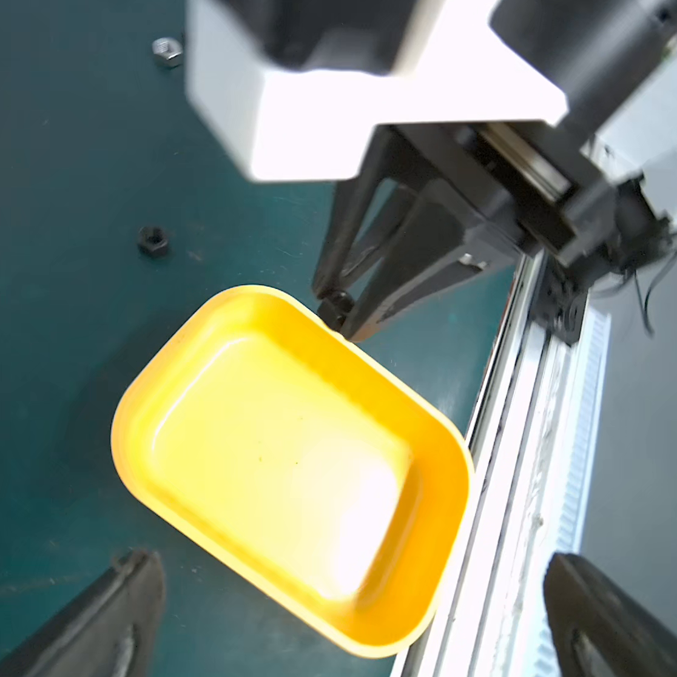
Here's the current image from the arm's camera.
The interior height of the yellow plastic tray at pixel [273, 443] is 0.062 meters.
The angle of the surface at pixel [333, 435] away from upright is 89°.
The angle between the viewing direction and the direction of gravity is 28°.
